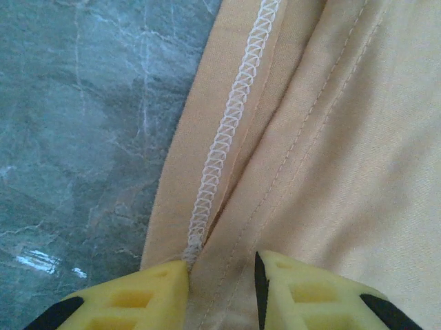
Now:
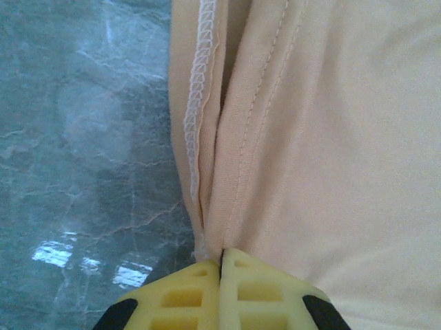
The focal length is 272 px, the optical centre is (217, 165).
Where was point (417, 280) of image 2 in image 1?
out of view
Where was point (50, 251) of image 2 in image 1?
out of view
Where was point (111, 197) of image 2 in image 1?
hidden
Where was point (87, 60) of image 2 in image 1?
[118, 149]
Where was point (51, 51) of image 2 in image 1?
[78, 139]
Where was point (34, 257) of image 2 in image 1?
out of view
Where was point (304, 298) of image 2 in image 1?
on the gripper
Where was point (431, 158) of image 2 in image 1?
out of view
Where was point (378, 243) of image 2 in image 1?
out of view
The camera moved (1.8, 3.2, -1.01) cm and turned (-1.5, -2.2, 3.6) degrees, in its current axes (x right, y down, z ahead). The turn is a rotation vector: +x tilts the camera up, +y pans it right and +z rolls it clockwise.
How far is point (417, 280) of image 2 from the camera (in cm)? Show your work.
Same point in image 1: out of view, so can't triangulate
Depth ≈ 14.6 cm
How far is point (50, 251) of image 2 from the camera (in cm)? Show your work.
Same point in image 1: out of view, so can't triangulate
Depth ≈ 10.5 cm
